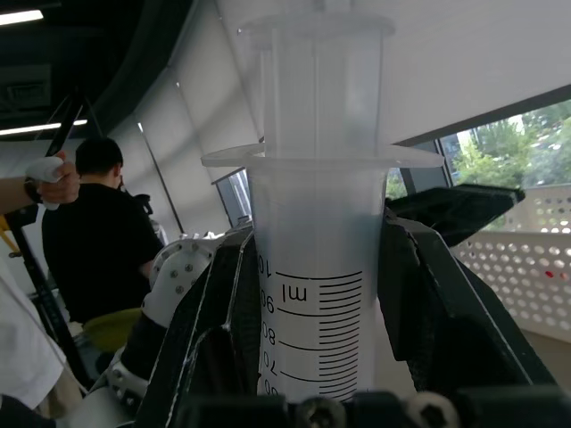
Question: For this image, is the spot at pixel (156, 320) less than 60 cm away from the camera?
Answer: yes

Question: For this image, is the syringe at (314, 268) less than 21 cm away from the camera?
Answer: yes

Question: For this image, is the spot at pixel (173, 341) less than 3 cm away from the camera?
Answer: no

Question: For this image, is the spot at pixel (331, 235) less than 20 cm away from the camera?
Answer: yes

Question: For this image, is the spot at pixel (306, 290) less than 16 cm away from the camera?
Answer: yes

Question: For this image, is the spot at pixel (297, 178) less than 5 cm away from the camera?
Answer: no

